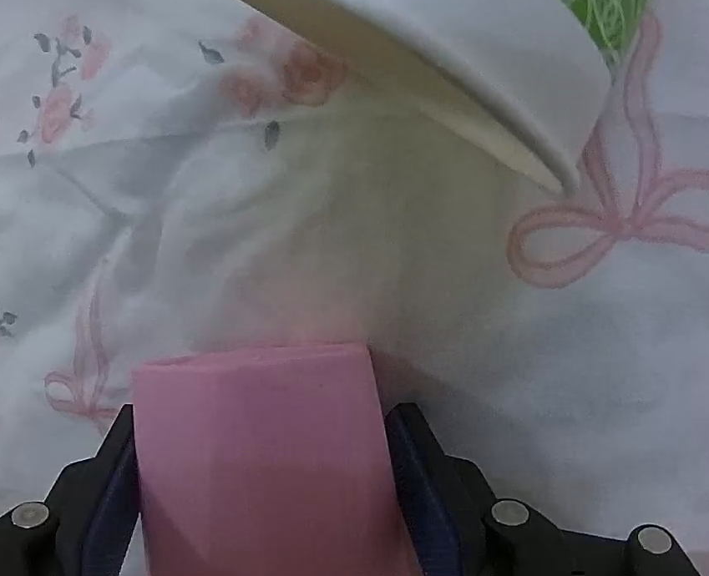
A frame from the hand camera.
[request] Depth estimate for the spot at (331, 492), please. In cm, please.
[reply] 8.5 cm
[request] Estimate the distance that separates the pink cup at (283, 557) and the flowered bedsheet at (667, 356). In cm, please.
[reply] 8.1 cm
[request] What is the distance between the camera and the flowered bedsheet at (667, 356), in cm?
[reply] 8.8 cm
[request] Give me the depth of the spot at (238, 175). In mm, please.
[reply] 123 mm
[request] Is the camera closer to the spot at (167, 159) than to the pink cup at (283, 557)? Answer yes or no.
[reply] no
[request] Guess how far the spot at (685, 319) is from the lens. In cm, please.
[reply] 8.5 cm
